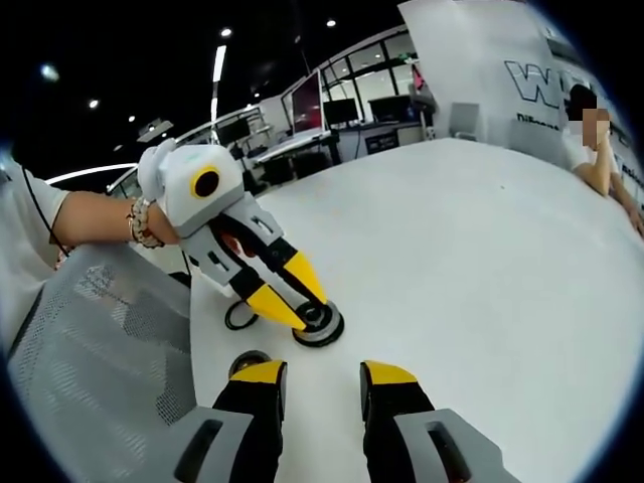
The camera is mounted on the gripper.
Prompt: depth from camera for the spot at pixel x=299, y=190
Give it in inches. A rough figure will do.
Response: Around 21 inches.

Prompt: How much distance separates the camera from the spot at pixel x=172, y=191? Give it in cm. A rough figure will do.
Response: 12 centimeters.

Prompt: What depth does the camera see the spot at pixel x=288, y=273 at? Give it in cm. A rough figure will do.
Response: It's 17 centimeters away.

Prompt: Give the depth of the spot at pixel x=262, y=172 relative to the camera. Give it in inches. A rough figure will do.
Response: Roughly 143 inches.

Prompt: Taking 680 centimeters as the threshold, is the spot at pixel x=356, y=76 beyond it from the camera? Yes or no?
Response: No

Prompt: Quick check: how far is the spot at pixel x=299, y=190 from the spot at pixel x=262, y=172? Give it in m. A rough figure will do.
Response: Somewhere around 3.58 meters.

